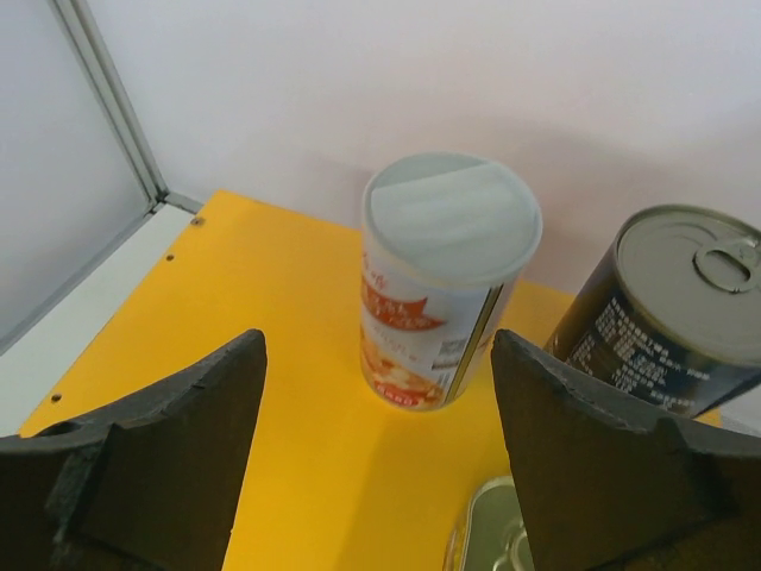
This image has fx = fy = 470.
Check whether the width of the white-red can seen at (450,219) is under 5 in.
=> yep
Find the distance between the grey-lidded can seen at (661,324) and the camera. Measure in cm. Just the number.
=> 16.4
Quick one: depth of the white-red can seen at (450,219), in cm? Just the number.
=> 16.6
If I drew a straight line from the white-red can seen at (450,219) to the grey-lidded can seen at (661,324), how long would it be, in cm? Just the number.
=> 8.4
